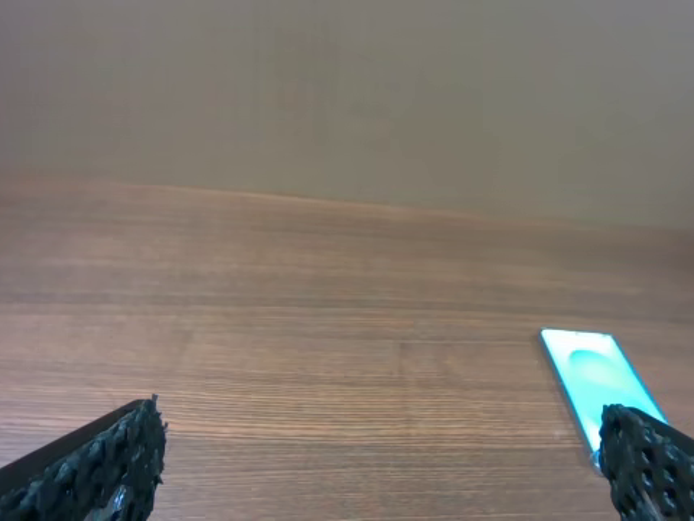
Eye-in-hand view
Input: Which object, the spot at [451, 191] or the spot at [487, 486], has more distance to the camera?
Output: the spot at [451, 191]
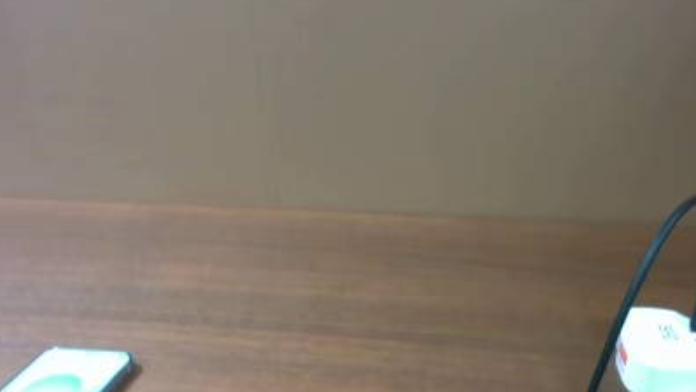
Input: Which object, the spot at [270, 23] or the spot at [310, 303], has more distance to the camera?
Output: the spot at [270, 23]
